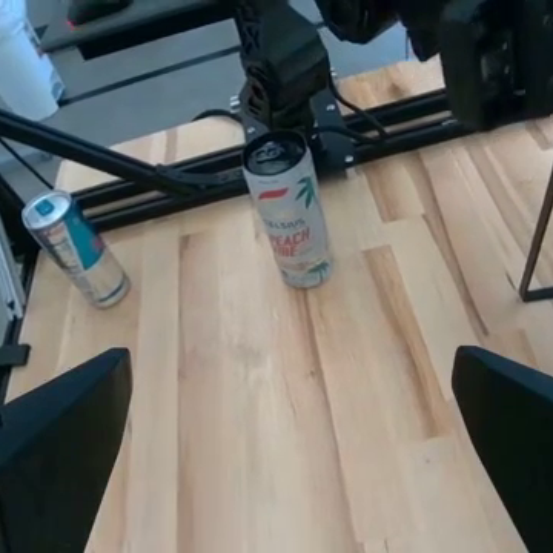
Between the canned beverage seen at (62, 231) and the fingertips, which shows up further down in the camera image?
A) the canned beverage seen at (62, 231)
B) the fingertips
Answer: B) the fingertips
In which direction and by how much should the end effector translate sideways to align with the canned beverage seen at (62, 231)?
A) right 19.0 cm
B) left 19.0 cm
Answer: B) left 19.0 cm
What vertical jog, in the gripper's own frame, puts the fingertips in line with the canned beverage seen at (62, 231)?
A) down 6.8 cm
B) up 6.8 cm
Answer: A) down 6.8 cm
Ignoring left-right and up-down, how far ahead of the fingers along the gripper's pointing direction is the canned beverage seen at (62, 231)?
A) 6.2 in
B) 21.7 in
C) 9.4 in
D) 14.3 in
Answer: D) 14.3 in
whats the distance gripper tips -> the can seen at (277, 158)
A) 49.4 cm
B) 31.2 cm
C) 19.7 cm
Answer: B) 31.2 cm
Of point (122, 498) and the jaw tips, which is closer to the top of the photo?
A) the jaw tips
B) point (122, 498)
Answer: A) the jaw tips
